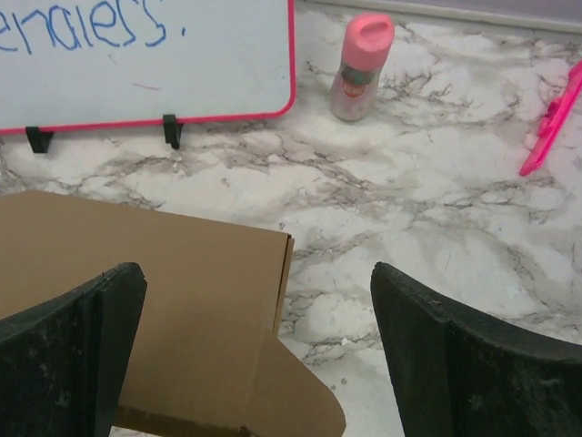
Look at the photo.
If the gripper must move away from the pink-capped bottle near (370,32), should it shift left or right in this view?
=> Left
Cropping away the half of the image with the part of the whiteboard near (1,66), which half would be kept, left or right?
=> Right
